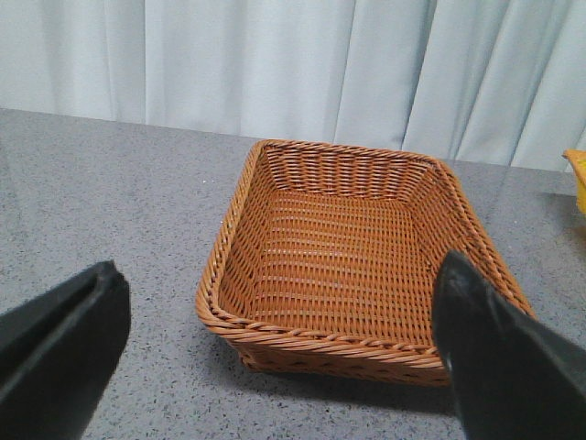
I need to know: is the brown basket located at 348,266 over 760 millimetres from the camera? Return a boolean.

False

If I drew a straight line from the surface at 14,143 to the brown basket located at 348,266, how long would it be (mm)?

Around 507 millimetres.

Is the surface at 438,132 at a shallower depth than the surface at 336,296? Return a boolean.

False

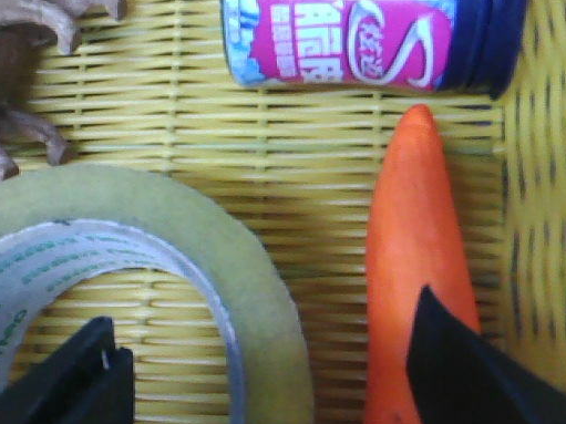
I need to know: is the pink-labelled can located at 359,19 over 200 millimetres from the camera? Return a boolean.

False

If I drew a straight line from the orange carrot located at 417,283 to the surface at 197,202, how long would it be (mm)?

Around 60 millimetres.

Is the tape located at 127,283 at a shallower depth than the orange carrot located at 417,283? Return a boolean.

False

